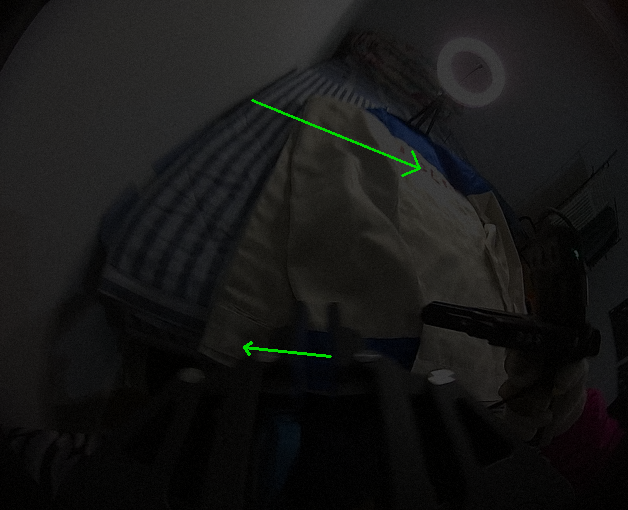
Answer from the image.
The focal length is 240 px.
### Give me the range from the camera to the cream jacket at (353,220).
21.7 centimeters

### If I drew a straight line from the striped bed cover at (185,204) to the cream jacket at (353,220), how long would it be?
16.4 centimeters

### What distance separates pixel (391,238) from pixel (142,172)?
26.9 centimeters

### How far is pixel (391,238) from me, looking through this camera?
21.4 centimeters

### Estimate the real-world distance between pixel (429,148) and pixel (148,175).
71.9 centimeters

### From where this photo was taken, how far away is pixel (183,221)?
19.9 centimeters

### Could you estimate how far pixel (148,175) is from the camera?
20.6 centimeters

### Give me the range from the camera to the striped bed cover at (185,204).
20.6 centimeters

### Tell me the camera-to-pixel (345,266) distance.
20.4 centimeters

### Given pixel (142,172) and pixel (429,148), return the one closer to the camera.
pixel (142,172)

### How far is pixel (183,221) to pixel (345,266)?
15.5 centimeters

